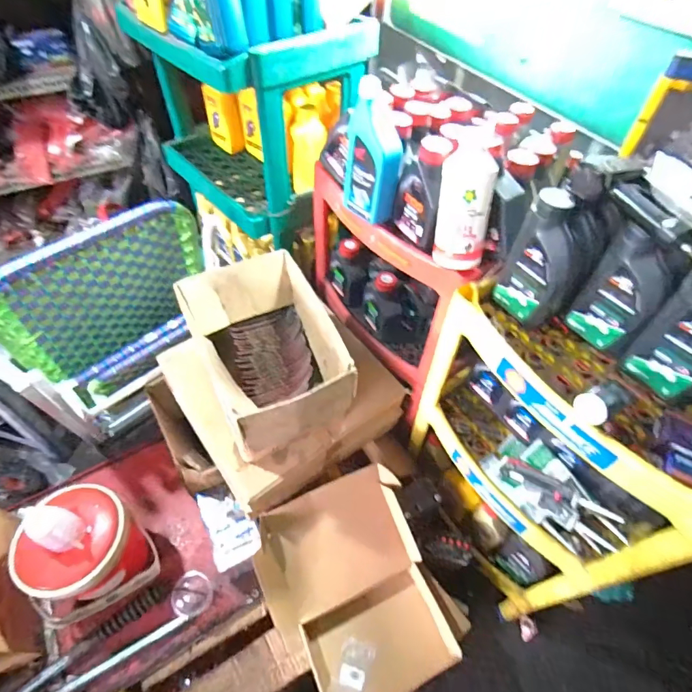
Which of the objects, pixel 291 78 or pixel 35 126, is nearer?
pixel 291 78

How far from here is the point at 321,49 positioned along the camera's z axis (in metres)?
0.828

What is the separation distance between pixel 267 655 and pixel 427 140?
48.94 inches

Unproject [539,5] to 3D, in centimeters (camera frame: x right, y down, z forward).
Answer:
(49.5, -87.1, 105.3)

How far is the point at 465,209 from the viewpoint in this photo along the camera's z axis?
27.92 inches

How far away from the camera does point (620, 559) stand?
27.62 inches

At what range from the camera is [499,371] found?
699 mm

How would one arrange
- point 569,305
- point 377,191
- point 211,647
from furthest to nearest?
point 211,647 > point 377,191 > point 569,305

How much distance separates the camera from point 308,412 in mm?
839

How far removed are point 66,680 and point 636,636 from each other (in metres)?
1.520

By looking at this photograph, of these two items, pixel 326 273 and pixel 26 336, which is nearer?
pixel 26 336

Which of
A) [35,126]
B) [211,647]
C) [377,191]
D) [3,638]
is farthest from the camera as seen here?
[35,126]

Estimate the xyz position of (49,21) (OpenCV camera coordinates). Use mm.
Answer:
(-916, -1002, 1269)

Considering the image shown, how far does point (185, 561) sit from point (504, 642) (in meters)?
0.952

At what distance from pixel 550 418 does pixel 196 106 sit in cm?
128.2

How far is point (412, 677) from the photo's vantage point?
3.069 ft

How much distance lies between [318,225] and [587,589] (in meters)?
1.026

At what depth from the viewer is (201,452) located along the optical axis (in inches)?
41.57

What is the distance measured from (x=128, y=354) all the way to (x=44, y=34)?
3.484ft

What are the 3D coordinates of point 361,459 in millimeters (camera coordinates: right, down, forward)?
(48, 340, 1227)

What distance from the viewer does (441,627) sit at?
978mm

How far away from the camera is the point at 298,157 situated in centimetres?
103.0

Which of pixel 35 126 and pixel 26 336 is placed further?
pixel 35 126
